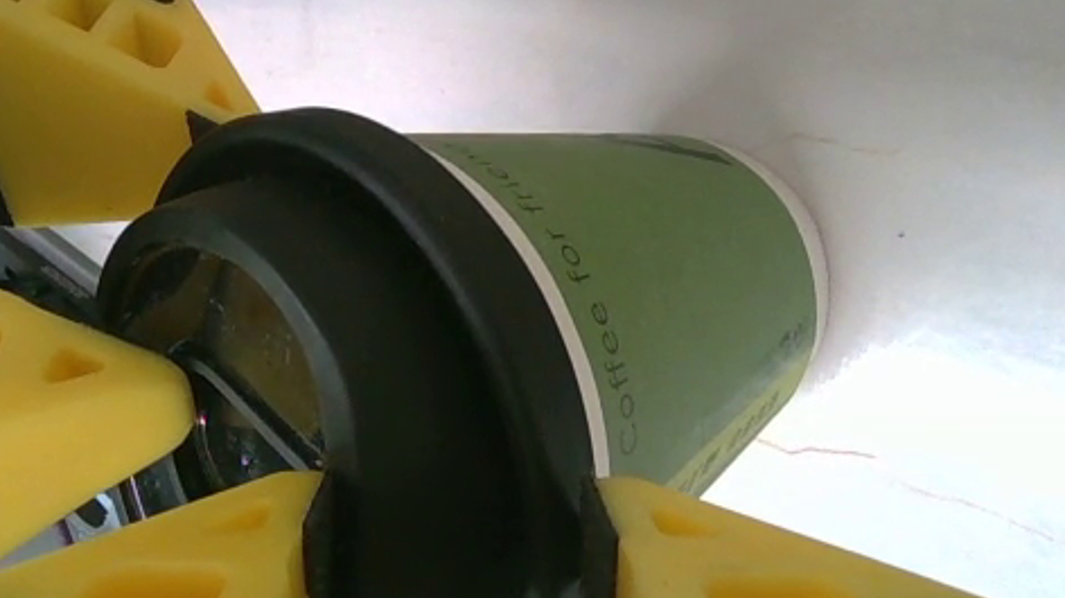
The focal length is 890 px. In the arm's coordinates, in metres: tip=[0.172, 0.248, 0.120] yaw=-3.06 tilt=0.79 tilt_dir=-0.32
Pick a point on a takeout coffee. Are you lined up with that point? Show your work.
Takeout coffee: at (639, 289)
Where the gripper would land if it went straight down: (464, 515)
Gap right in the image: about 0.000 m
Gap up in the image: about 0.018 m
Image right, in the arm's axes = (cos(yaw), sin(yaw)) = (cos(-3.06), sin(-3.06)) = (-0.997, -0.082)
Image up, in the arm's axes = (-sin(yaw), cos(yaw)) = (0.082, -0.997)
Move = gap right * image right + gap up * image up = 0.000 * (-0.997, -0.082) + 0.018 * (0.082, -0.997) = (0.001, -0.018) m
New position = tip + move = (0.172, 0.248) + (0.001, -0.018) = (0.173, 0.230) m
Length of the move = sqrt(0.001^2 + (-0.018)^2) = 0.018 m
Lined up (within 0.02 m)? 0.018 < 0.02, so yes
